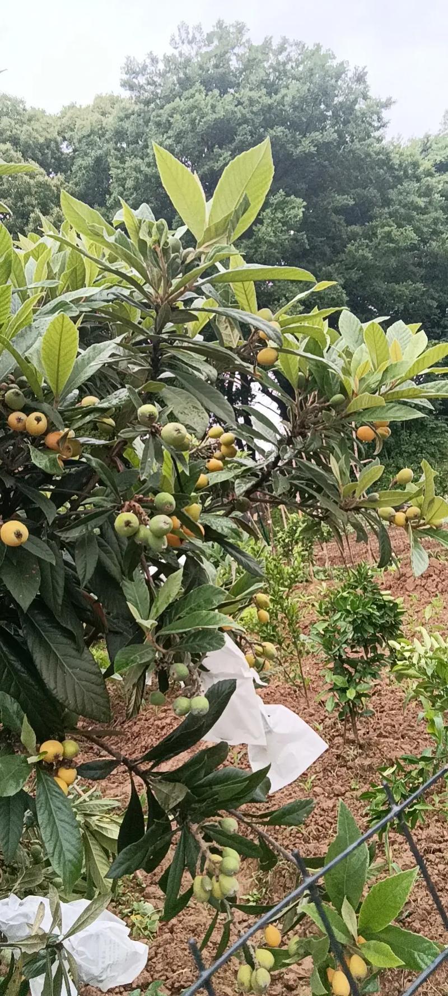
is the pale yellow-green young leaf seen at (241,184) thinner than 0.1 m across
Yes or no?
Yes
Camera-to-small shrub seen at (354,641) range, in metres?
4.05 m
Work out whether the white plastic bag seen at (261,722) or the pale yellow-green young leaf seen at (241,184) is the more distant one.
The white plastic bag
